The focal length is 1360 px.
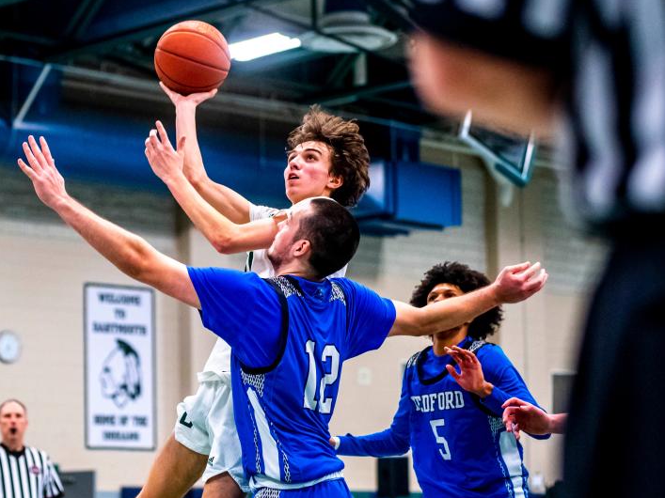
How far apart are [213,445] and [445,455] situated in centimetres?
132

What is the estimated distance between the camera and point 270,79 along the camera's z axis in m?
18.4

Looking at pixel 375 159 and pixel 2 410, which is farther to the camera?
pixel 375 159

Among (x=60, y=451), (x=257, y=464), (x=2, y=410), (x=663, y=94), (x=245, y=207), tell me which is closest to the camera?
(x=663, y=94)

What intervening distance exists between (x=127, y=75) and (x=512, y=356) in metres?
7.35

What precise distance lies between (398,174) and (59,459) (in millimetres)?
5745

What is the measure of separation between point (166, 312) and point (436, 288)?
1108 cm

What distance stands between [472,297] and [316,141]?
44.9 inches

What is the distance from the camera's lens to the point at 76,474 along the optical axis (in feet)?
48.4

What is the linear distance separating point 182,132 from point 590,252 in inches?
659

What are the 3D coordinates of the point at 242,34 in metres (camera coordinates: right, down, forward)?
(-1.11, -2.64, 16.70)

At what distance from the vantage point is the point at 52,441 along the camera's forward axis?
16335mm

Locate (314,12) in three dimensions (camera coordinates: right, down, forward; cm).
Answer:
(-21, -273, 1569)

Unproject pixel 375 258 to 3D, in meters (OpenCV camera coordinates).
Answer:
(0.63, 0.14, 19.84)

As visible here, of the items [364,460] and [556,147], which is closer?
[556,147]

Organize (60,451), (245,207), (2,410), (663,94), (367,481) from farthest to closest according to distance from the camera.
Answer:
1. (367,481)
2. (60,451)
3. (2,410)
4. (245,207)
5. (663,94)

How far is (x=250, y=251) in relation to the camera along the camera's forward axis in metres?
5.88

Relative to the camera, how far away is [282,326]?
4.89 metres

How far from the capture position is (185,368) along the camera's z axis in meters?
17.7

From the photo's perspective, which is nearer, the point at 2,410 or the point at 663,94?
the point at 663,94

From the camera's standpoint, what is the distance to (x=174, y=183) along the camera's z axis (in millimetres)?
5184

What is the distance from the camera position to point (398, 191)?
18.1 meters

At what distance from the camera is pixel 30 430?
1616cm
